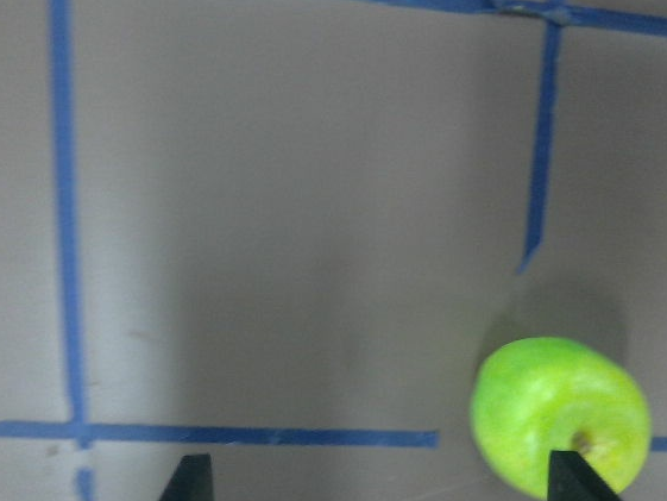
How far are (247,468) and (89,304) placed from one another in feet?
0.46

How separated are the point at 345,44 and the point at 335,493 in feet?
0.90

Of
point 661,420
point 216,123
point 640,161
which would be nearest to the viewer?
point 216,123

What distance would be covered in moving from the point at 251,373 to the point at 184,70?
178mm

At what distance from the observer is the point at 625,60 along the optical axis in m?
0.32

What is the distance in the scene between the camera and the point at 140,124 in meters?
0.31

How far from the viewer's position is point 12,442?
1.087 ft

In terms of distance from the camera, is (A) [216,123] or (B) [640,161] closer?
(A) [216,123]

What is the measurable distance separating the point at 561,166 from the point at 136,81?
24.7 centimetres

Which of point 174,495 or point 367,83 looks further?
point 367,83

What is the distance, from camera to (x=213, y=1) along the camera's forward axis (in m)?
0.30

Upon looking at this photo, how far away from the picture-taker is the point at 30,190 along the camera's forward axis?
0.31m

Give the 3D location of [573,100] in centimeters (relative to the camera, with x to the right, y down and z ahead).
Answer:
(13.9, -8.7, 32.2)

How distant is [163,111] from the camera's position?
30.5 cm

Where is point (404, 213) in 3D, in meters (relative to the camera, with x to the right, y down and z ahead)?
(0.042, -0.022, 0.326)

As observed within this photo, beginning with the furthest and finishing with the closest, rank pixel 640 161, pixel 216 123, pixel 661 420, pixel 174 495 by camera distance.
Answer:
pixel 661 420 → pixel 640 161 → pixel 216 123 → pixel 174 495

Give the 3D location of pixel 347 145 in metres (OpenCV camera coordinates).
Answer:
(0.008, -0.060, 0.317)

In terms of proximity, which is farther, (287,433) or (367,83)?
(287,433)

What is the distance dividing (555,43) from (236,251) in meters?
0.22

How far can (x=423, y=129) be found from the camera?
0.32 metres

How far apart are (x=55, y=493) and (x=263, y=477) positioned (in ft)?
0.42

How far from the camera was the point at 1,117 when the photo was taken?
0.30m

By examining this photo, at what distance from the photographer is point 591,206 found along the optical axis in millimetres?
334
